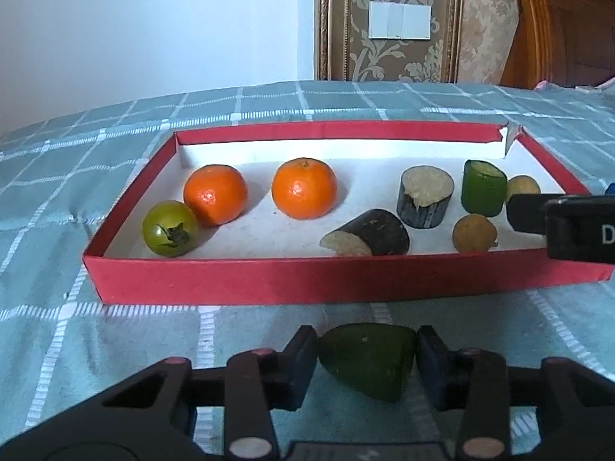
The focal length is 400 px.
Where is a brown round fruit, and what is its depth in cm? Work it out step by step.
Position in the image: (474, 233)
Endpoints: (452, 233), (497, 233)
Size in the image = 497 - 452 = 45 px
Physical size ~ 2.8 cm
Distance = focal length * physical size / size in the image = 400 * 2.8 / 45 = 24.9 cm
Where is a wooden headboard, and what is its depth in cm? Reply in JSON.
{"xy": [575, 36], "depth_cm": 109.5}
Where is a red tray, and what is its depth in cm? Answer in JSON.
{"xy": [237, 264], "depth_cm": 17.8}
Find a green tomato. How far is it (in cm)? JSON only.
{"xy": [169, 226], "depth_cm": 21.0}
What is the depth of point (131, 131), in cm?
42.7
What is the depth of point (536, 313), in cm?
20.6
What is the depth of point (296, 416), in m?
0.15
